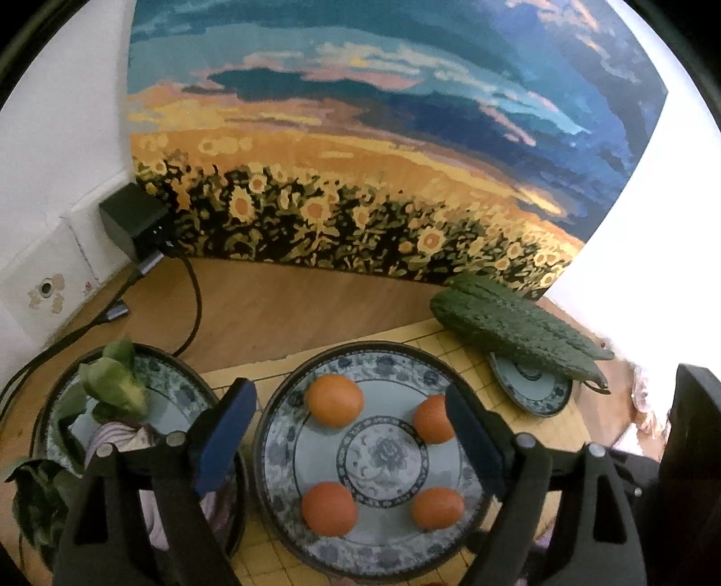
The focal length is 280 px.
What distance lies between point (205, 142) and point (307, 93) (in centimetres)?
8.4

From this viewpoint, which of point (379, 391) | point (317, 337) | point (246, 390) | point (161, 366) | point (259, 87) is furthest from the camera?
point (317, 337)

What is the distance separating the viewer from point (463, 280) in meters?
0.24

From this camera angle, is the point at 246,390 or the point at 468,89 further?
the point at 468,89

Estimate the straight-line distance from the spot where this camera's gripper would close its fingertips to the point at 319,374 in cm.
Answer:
6.2

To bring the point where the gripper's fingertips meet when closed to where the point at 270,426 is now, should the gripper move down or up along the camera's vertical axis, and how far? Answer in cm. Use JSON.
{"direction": "down", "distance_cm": 4.0}

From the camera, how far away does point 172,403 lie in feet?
0.50

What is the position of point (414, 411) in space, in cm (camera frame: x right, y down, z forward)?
(5.1, 8.0, 19.6)

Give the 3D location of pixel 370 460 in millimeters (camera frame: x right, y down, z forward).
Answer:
(15, 105, 168)

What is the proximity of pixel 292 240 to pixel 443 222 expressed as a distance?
0.456ft

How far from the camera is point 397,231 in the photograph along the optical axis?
0.789 feet

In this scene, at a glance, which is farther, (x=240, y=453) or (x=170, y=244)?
(x=170, y=244)

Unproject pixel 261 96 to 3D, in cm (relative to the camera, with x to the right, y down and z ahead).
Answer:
(-5.9, -14.2, 13.8)

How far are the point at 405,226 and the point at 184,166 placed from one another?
0.20 metres

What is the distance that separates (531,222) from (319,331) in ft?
0.79

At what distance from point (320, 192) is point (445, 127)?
0.11m

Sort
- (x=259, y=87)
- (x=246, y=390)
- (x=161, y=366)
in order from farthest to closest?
(x=161, y=366) → (x=259, y=87) → (x=246, y=390)

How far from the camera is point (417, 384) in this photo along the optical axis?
0.681 ft

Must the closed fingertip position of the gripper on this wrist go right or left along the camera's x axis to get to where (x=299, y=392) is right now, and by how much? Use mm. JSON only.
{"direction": "left", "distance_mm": 33}

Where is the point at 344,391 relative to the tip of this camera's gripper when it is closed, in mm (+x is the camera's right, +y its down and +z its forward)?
(-2, 17, 33)

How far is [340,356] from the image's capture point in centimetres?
19.8

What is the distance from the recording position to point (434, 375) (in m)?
0.21

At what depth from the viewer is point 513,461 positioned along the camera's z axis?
6.3 centimetres

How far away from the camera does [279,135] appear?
165mm

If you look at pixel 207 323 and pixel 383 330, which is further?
pixel 383 330

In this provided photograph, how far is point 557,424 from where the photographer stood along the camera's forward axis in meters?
0.22

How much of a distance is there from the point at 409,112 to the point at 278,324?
195 millimetres
